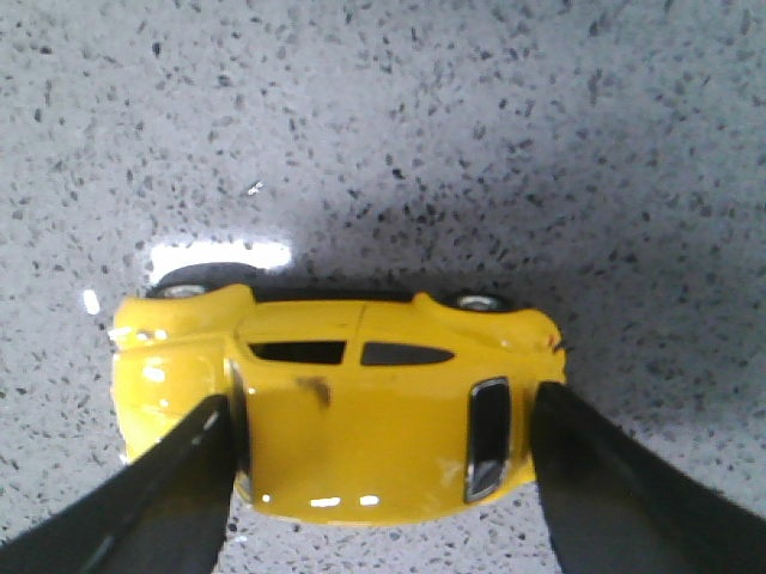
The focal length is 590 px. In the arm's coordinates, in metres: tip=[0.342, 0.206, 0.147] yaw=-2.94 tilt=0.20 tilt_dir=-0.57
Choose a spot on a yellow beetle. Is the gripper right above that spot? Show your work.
Yellow beetle: at (384, 409)
Spot straight below the gripper: (394, 434)
Offset right in the picture ~ -0.001 m
Offset up in the picture ~ 0.008 m
Picture right, in the arm's axes = (cos(yaw), sin(yaw)) = (cos(-2.94), sin(-2.94)) = (-0.980, -0.200)
Picture up, in the arm's axes = (-sin(yaw), cos(yaw)) = (0.200, -0.980)
Move = offset right * picture right + offset up * picture up = -0.001 * (-0.980, -0.200) + 0.008 * (0.200, -0.980) = (0.003, -0.008) m
Target = tip + move = (0.342, 0.206) + (0.003, -0.008) = (0.345, 0.198) m
Distance to move = sqrt(0.003**2 + (-0.008)**2) = 0.009 m
Lined up (within 0.02 m)? 0.009 < 0.02, so yes
